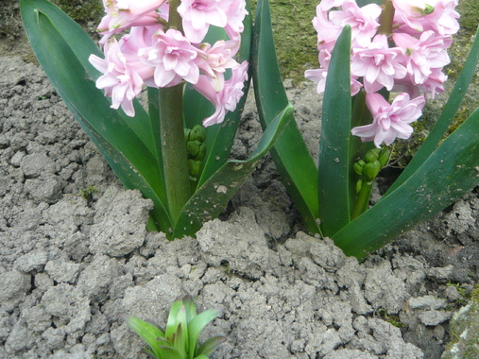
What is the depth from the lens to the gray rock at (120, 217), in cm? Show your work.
Opposite edges: (128, 189), (114, 257)
Physical size across the view: about 5.2 cm
Size in pixels = sqrt((128 - 114)^2 + (257 - 189)^2) = 69 px
Focal length: about 590 px
Distance = focal length * physical size / size in pixels = 590 * 5.2 / 69 = 44.5 cm
